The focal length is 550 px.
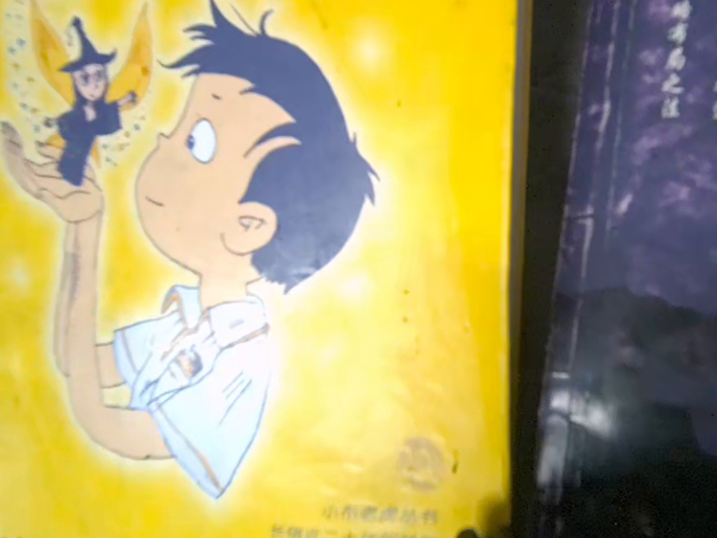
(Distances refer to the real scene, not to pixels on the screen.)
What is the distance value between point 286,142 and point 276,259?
0.069 ft

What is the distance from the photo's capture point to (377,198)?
101 millimetres

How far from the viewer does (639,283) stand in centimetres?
8.3

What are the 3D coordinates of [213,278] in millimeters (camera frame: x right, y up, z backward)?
(-27, -1, -121)

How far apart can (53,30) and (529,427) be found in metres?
0.127

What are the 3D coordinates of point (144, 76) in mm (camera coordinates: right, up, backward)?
(-42, 37, -124)

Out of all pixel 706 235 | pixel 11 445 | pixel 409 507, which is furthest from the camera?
pixel 11 445

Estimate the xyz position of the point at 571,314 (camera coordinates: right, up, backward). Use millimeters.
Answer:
(37, -7, -91)

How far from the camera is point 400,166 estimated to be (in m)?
0.098

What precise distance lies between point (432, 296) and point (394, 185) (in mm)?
20

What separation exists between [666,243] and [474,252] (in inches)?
1.22

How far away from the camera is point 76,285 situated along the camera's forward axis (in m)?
0.139

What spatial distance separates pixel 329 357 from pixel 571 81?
0.224 feet

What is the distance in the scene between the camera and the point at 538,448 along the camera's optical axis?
0.315ft

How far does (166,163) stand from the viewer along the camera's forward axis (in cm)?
12.4

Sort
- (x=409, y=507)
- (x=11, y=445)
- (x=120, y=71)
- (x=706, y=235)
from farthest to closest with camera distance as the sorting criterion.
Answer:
(x=11, y=445), (x=120, y=71), (x=409, y=507), (x=706, y=235)

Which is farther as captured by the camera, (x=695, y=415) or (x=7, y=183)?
(x=7, y=183)

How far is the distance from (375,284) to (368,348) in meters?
0.011

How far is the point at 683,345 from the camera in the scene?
7.9 centimetres

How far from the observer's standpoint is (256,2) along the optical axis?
0.110 meters

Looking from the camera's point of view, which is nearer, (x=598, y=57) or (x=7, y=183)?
(x=598, y=57)

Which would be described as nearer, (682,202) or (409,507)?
(682,202)

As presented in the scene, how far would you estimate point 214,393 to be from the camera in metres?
0.123
